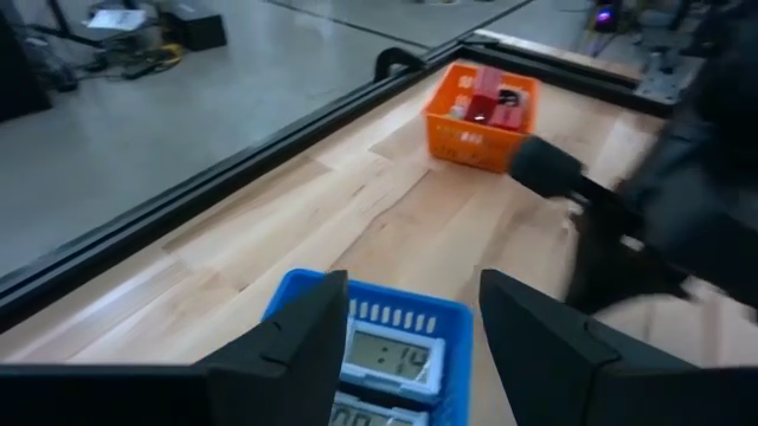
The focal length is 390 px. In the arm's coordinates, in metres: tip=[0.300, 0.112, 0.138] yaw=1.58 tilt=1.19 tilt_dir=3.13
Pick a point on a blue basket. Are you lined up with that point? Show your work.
Blue basket: pixel (391, 321)
Going straight down, the gripper lands: below the picture
Error right in the picture ≈ 0.001 m
Error up in the picture ≈ 0.064 m
Picture right, in the arm's axes = (cos(yaw), sin(yaw)) = (cos(1.58), sin(1.58)) = (-0.009, 1.000)
Picture up, in the arm's axes = (-sin(yaw), cos(yaw)) = (-1.000, -0.009)
Move = error right · picture right + error up · picture up = 0.001 · (-0.009, 1.000) + 0.064 · (-1.000, -0.009) = (-0.064, 0.000) m
Target = tip + move = (0.300, 0.112) + (-0.064, 0.000) = (0.236, 0.112) m
Distance to move = √((-0.064)² + 0.000²) = 0.064 m
Lined up (within 0.02 m)? 0.064 ≥ 0.02, so no
